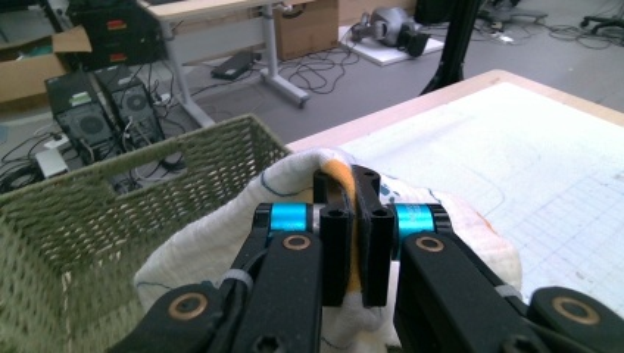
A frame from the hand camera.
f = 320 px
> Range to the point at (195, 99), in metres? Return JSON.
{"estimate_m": 2.01}
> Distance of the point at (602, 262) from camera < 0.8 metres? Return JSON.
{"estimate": true}
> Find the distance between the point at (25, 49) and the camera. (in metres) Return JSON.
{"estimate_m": 1.89}
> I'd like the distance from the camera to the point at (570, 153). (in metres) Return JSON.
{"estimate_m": 0.52}
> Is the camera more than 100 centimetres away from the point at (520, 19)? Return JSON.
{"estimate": true}
